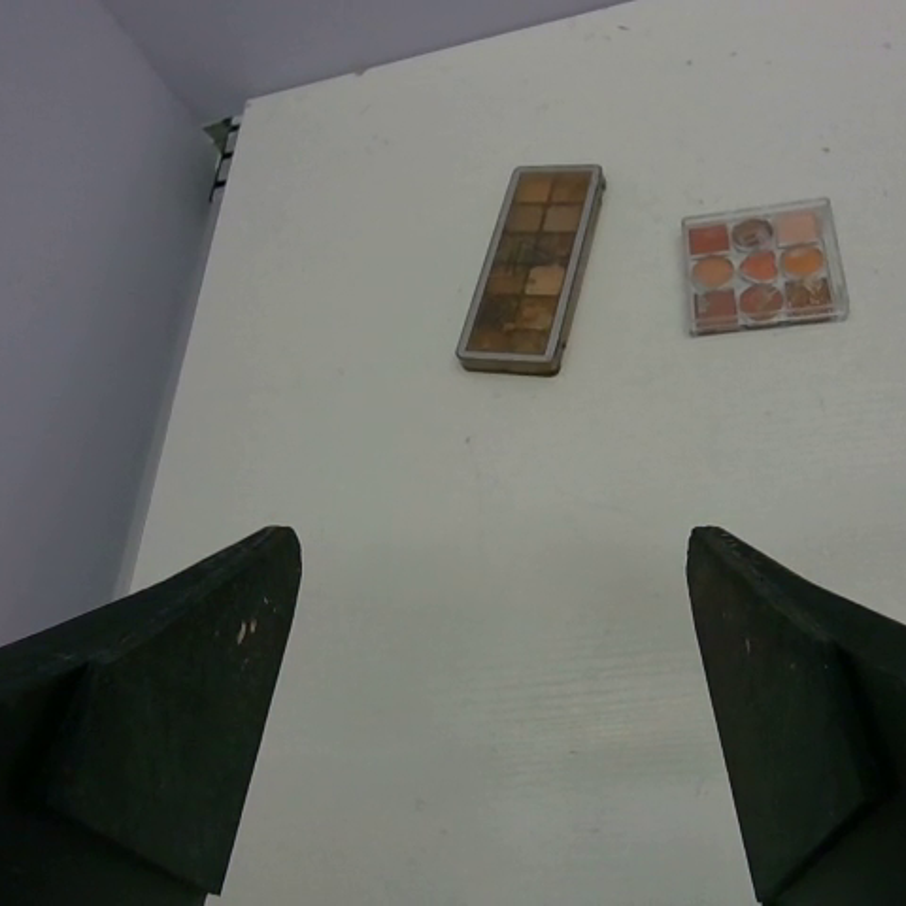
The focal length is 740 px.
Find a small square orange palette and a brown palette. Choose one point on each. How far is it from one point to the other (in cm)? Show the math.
Small square orange palette: pixel (763, 265), depth ≈ 34.8 cm
Brown palette: pixel (523, 302), depth ≈ 36.9 cm
Difference in the image plane ≈ 11.4 cm
Depth difference = 36.9 − 34.8 = 2.1 cm
Total distance = √(difference in the image plane² + depth difference²) = √(11.4² + 2.1²) = 11.6 cm
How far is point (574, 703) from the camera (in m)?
0.284
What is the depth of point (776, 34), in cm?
42.0
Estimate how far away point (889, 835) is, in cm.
6.9
